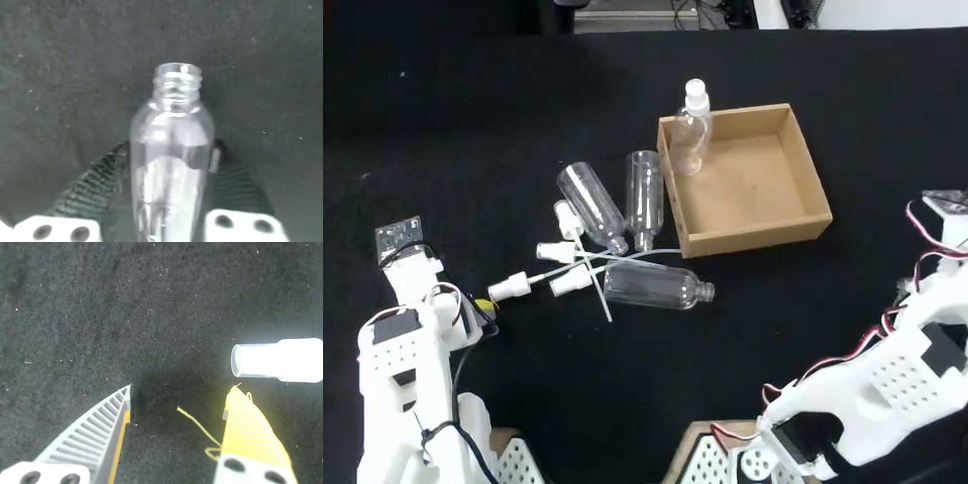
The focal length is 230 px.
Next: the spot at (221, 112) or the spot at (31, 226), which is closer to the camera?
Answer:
spot at (31, 226)
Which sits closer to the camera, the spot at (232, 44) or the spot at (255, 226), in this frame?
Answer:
spot at (255, 226)
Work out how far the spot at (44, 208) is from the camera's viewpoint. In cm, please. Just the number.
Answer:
19.1
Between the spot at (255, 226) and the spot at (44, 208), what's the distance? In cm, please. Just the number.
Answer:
17.6
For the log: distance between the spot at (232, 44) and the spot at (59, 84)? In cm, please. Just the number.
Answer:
9.5
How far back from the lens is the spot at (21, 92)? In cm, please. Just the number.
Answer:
13.6
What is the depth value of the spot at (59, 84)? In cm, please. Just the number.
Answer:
13.1
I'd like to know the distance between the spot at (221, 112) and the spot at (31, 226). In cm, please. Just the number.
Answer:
10.2
